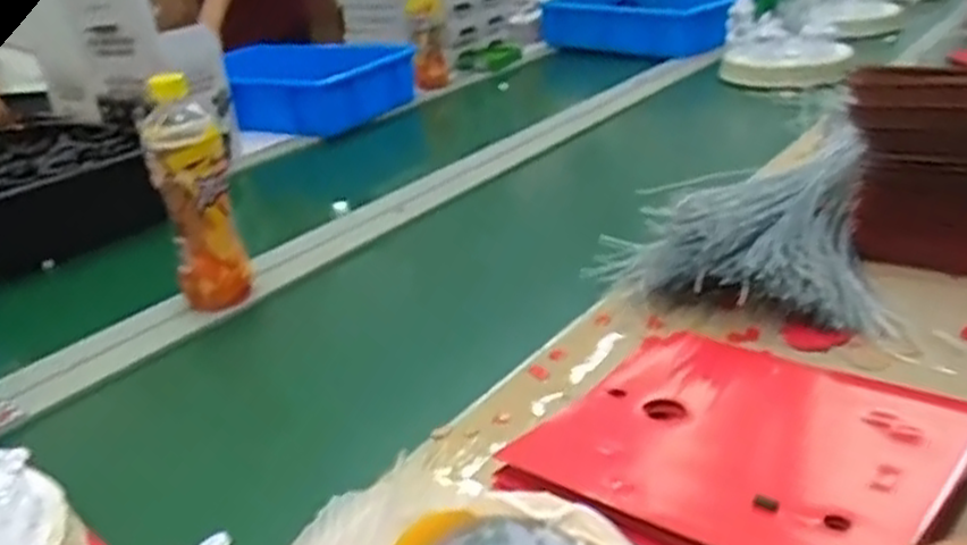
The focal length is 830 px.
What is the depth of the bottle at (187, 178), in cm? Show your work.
Endpoints: (165, 71), (221, 309)
Actual span ~ 22.5 cm
Span in pixels = sqrt((221 - 165)**2 + (309 - 71)**2) = 244 px
Depth = focal length * actual span / span in pixels = 830 * 22.5 / 244 = 76.5 cm
